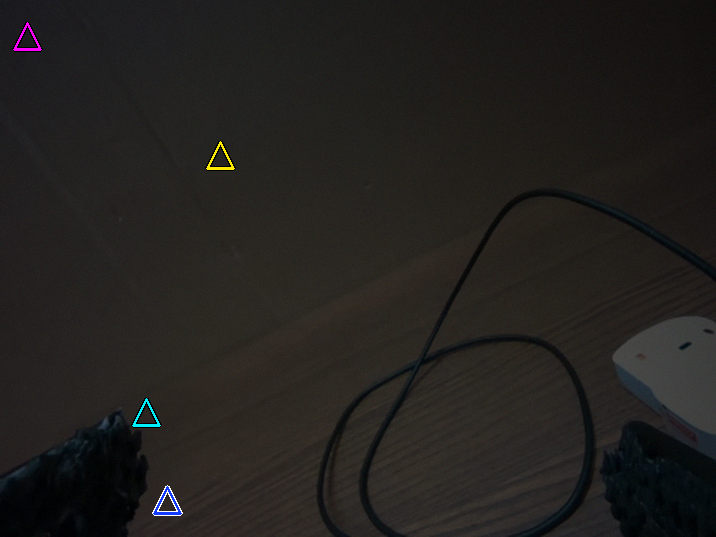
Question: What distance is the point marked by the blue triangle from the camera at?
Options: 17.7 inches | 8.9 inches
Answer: 17.7 inches

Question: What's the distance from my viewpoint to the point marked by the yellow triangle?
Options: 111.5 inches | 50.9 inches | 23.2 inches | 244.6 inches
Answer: 23.2 inches

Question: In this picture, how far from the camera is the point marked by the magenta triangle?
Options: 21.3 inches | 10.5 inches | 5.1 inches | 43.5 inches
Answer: 21.3 inches

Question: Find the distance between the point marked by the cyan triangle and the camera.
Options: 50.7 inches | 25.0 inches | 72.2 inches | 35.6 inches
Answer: 25.0 inches

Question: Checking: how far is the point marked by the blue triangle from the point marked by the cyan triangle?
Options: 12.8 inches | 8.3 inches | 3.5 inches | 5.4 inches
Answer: 8.3 inches

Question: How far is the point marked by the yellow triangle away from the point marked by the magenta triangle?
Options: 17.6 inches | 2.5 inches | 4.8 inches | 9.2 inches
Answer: 9.2 inches

